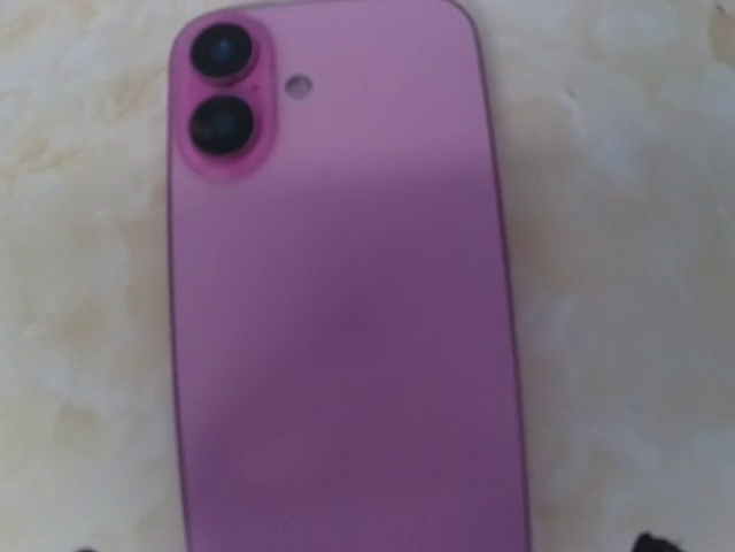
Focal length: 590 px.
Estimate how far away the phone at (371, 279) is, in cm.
12.3
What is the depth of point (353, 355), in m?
0.118
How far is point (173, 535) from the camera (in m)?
0.117
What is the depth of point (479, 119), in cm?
12.7
